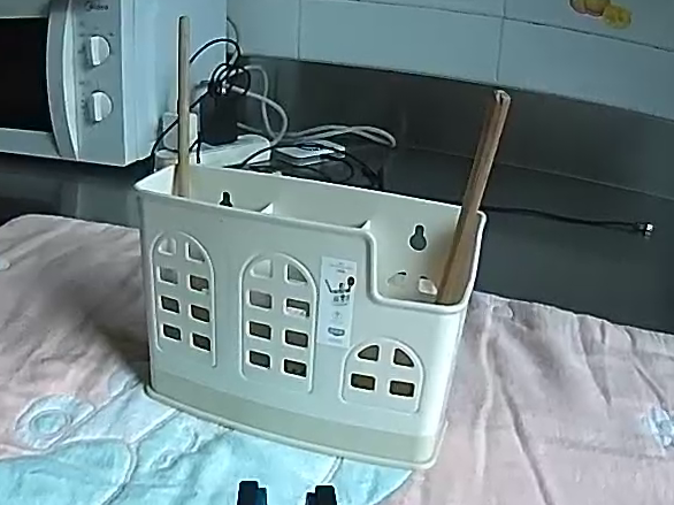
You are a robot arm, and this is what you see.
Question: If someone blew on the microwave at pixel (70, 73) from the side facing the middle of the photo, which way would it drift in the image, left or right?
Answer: Left

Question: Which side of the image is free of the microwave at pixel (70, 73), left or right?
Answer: Right

